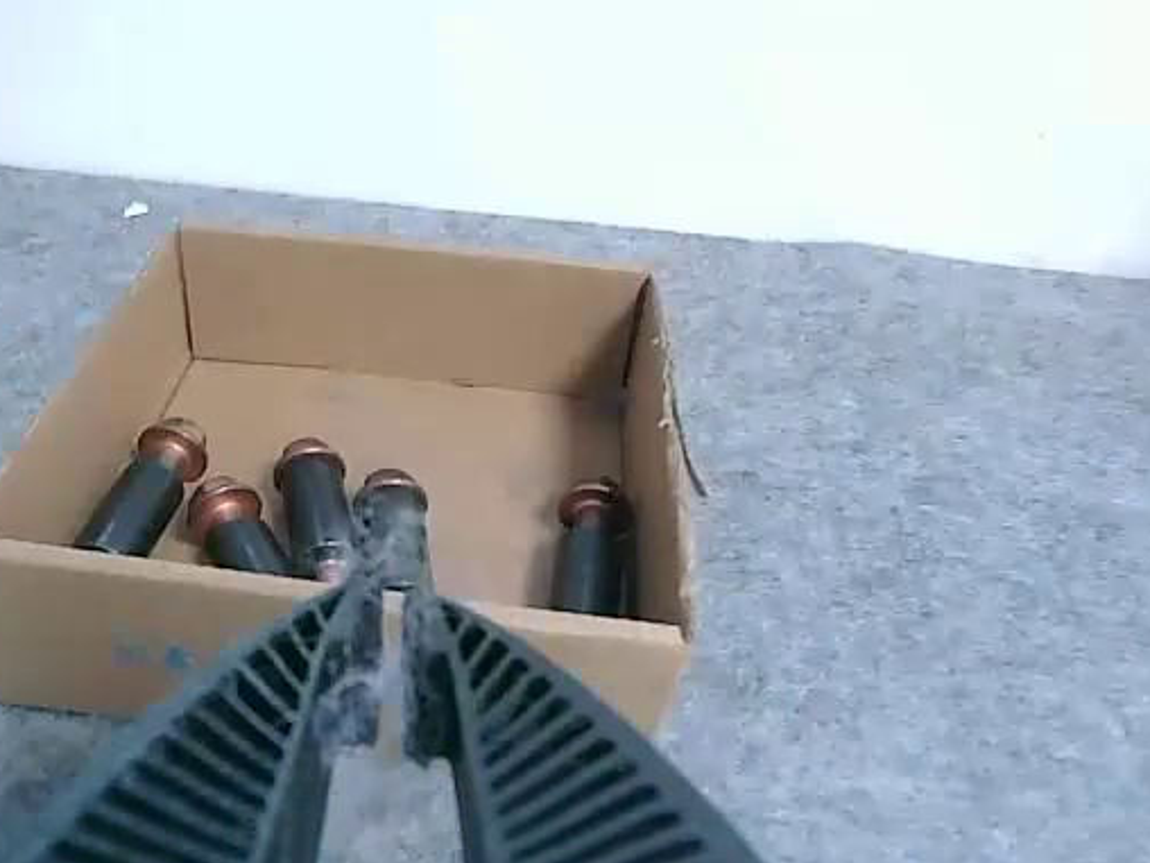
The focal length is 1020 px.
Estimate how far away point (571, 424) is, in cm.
33.4
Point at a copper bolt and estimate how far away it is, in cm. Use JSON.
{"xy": [177, 442], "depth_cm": 29.1}
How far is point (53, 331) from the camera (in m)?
0.36
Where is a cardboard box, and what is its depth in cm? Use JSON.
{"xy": [505, 379], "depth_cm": 34.7}
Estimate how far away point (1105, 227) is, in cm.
44.4
